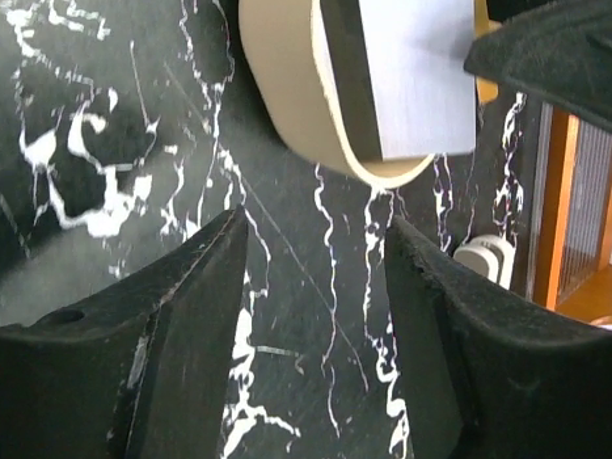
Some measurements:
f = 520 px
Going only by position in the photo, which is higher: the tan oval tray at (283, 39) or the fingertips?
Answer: the tan oval tray at (283, 39)
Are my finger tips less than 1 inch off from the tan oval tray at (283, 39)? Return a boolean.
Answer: false
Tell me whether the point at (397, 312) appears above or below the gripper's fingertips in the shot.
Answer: below
